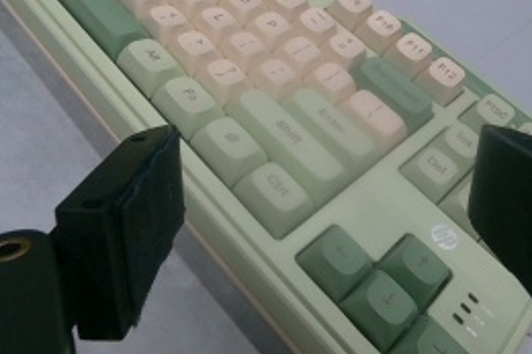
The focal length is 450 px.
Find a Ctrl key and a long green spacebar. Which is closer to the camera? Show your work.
Ctrl key: at (269, 193), depth ≈ 14.3 cm
Long green spacebar: at (93, 5), depth ≈ 17.7 cm
Depths: 14.3 < 17.7
Closer: Ctrl key
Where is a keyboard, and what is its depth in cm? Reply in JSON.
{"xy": [207, 33], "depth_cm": 18.8}
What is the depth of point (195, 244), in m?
0.155
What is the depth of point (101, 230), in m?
0.066
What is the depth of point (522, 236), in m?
0.080
